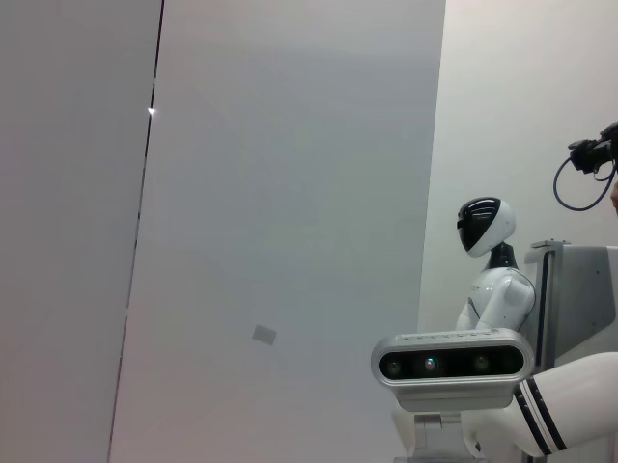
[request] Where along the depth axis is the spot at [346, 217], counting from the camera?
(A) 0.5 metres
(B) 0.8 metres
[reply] B
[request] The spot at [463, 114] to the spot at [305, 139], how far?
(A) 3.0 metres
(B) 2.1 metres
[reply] B
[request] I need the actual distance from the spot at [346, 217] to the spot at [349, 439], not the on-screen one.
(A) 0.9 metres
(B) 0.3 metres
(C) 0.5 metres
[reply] B
